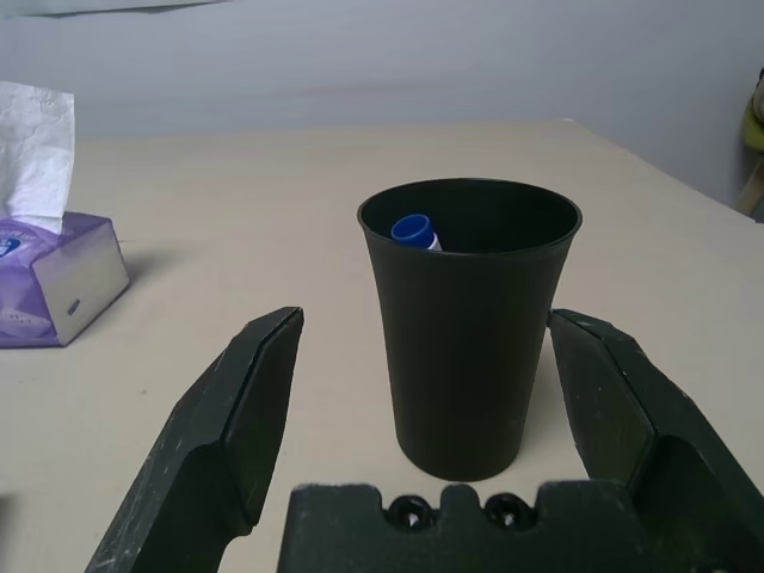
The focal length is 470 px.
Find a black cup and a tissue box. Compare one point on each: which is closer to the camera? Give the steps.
Black cup: pixel (466, 307), depth ≈ 15.9 cm
Tissue box: pixel (60, 279), depth ≈ 31.7 cm
Comparison: 15.9 < 31.7
Answer: black cup
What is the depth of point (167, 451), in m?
0.076
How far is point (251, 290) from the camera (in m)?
0.377
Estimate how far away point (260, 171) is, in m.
0.715
